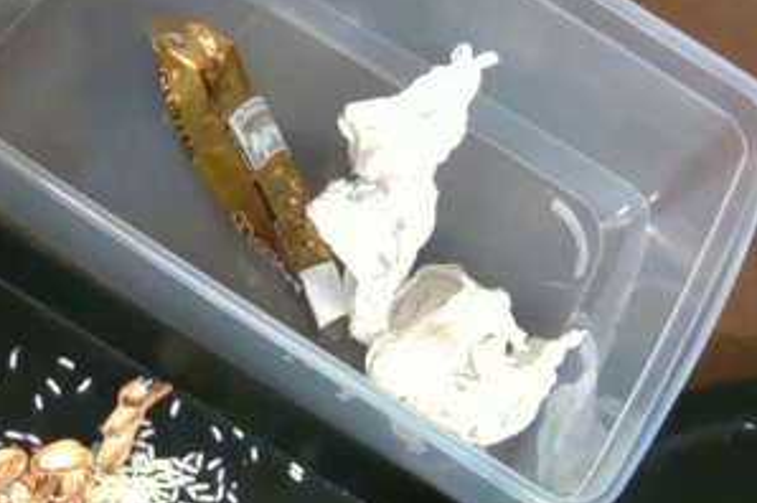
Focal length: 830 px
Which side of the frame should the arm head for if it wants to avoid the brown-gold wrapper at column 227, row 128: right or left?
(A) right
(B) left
A
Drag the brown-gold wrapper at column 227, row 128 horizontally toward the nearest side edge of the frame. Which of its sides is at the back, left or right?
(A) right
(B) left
A
